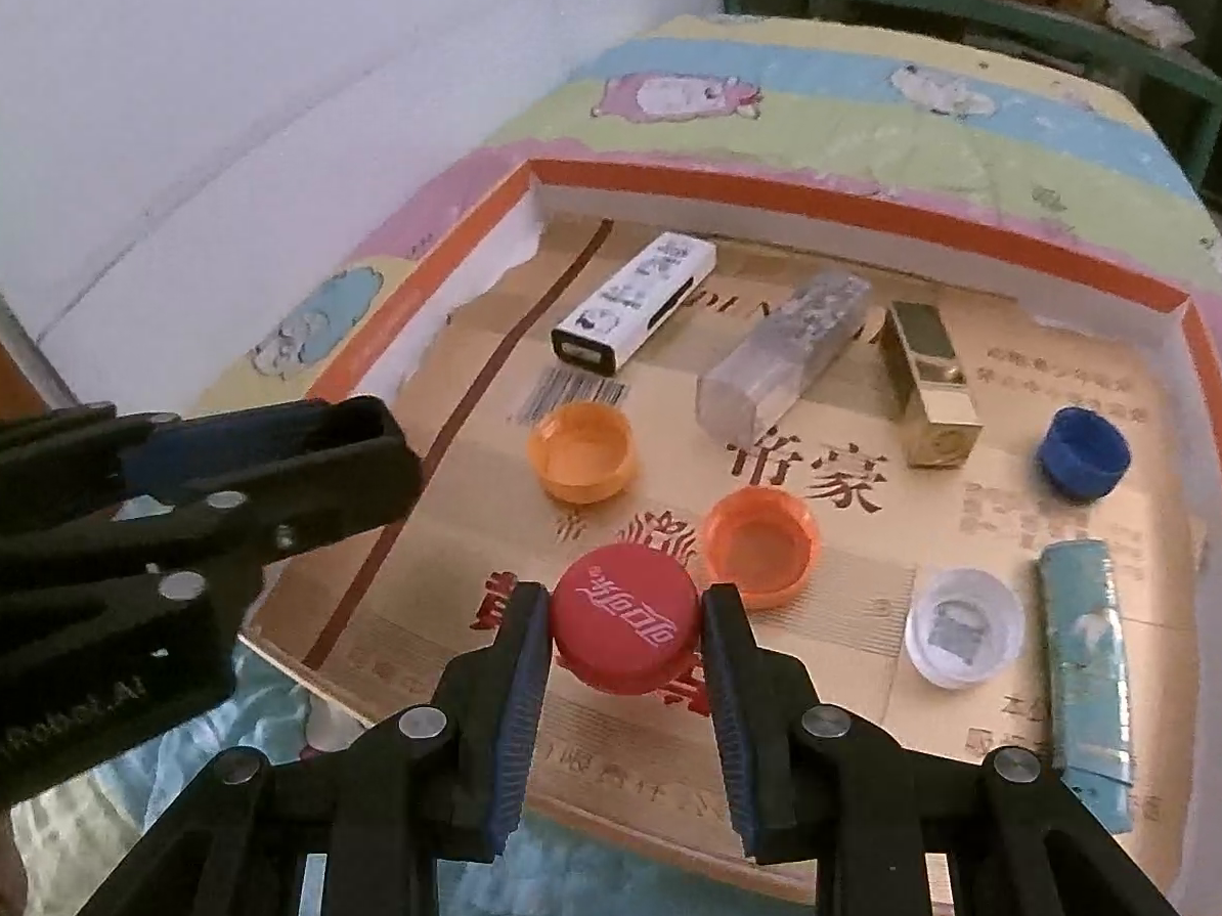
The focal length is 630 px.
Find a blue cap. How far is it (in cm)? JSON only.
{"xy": [1082, 450], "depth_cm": 16.1}
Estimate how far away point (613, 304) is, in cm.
21.6
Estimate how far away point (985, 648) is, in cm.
13.2
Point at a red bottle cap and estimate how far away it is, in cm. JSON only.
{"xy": [621, 607], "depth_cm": 11.6}
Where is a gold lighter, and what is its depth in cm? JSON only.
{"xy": [940, 423], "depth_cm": 16.2}
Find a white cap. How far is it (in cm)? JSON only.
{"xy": [962, 635], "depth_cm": 13.6}
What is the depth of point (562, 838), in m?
0.12
